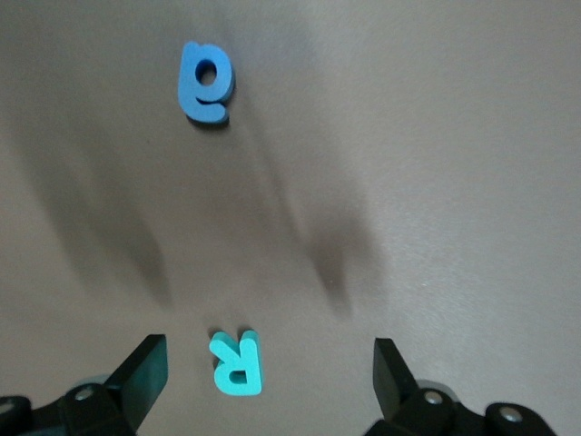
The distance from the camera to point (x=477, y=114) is 0.161 m.
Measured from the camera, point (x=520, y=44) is 0.154 m away.
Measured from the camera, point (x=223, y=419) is 0.199 m away.
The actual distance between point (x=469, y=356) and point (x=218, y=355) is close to 0.132 m.
